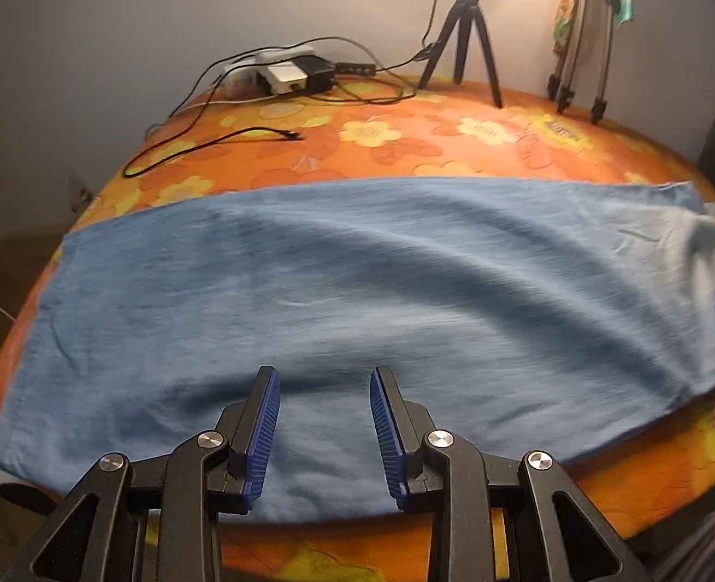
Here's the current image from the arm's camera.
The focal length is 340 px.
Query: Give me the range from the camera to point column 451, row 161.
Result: Roughly 28.4 centimeters.
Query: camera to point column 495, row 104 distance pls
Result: Roughly 39.3 centimeters.
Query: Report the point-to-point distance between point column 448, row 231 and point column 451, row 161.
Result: Roughly 10.9 centimeters.
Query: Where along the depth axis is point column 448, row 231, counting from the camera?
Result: Roughly 21.4 centimeters.
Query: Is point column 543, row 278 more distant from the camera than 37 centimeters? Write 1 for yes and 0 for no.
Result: 0
